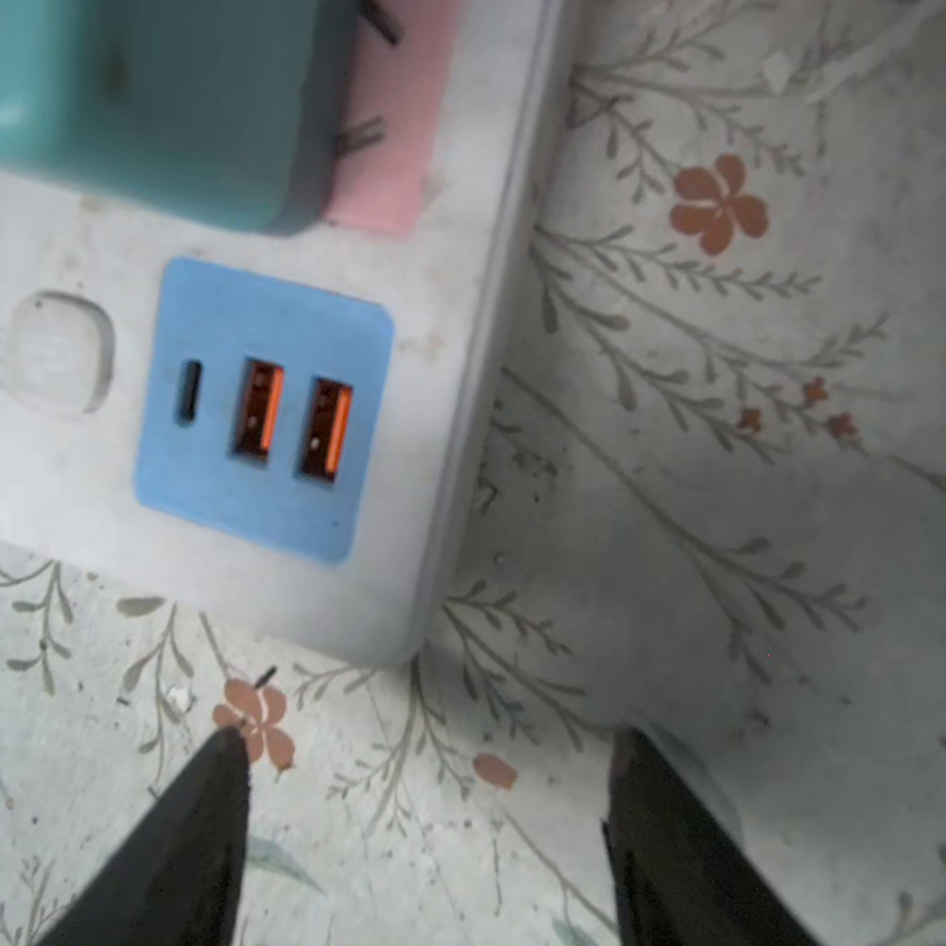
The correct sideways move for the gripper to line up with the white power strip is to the left.
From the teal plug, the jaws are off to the right as seen in the photo.
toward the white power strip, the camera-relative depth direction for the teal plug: farther
